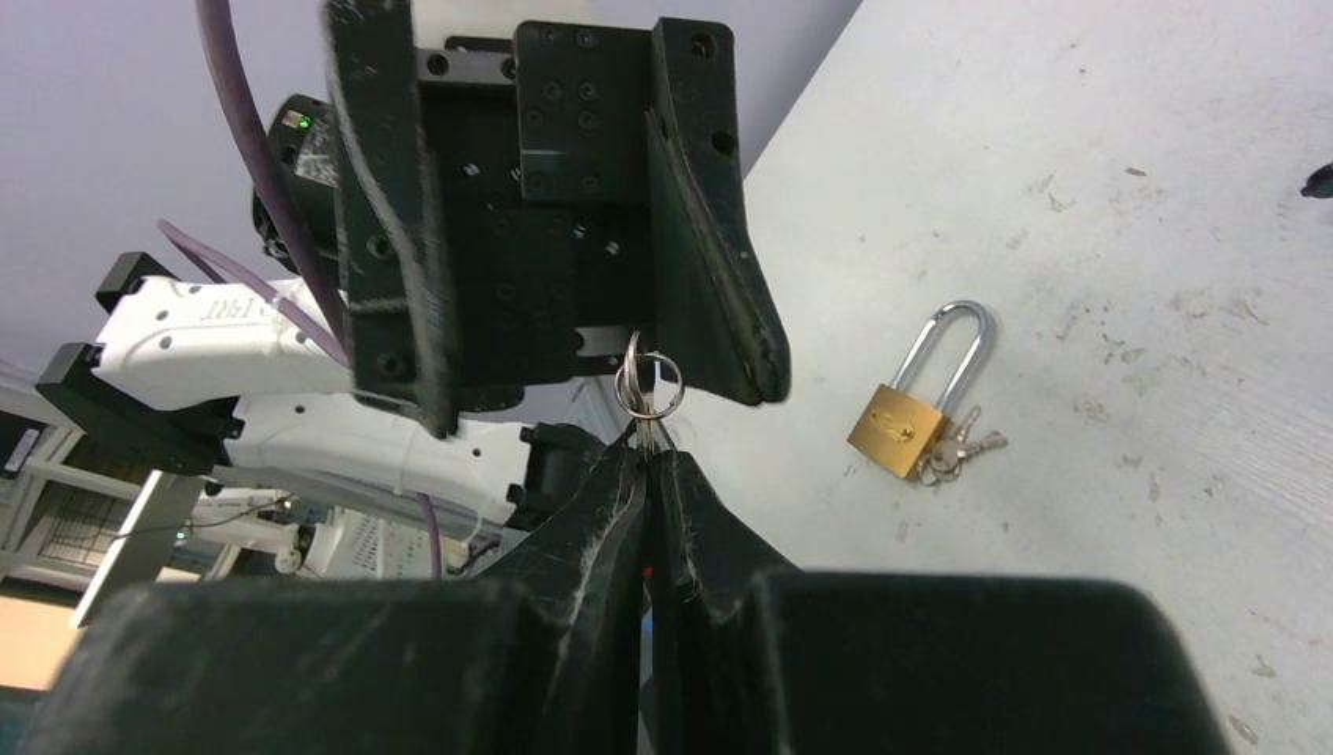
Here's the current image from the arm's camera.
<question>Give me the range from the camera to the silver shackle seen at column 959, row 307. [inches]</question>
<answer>Approximately 17.0 in.</answer>
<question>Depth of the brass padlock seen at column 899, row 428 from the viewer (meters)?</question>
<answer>The brass padlock seen at column 899, row 428 sits about 0.420 m away.</answer>
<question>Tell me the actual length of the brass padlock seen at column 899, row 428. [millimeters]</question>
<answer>It's 118 mm long.</answer>
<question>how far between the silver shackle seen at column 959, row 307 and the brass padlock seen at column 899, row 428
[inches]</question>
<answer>About 3.5 in.</answer>
